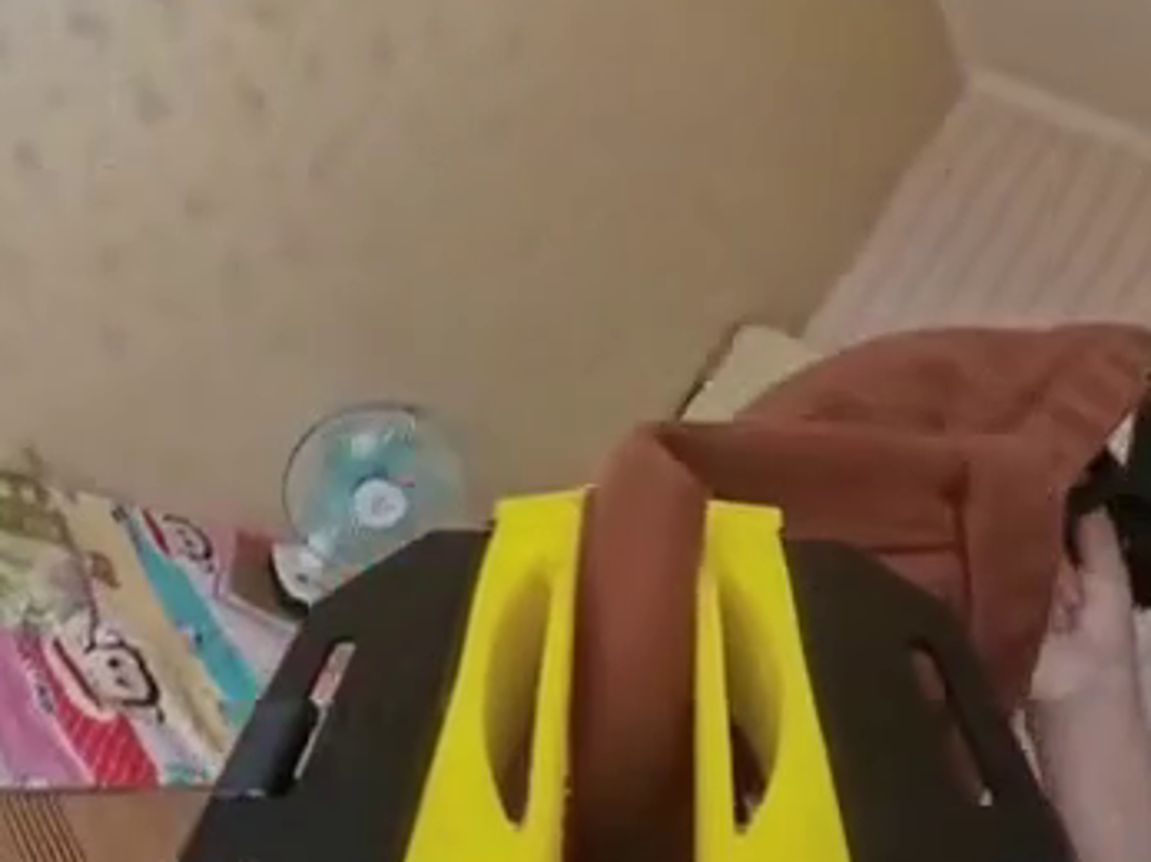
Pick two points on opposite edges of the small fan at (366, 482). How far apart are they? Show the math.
True size ≈ 34.1 cm
Opposite edges: (291, 524), (443, 441)
Size in pixels = √((443 - 291)² + (524 - 441)²) = 173 px
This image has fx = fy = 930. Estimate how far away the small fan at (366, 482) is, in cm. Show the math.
Distance = focal length · true size / size in pixels = 930 · 34.1 / 173 = 183.3 cm
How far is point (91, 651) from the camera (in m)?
1.20
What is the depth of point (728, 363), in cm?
286.5
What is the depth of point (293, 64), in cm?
151.8
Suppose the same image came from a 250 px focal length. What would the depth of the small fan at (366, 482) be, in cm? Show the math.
Distance = focal length · true size / size in pixels = 250 · 34.1 / 173 = 49.3 cm
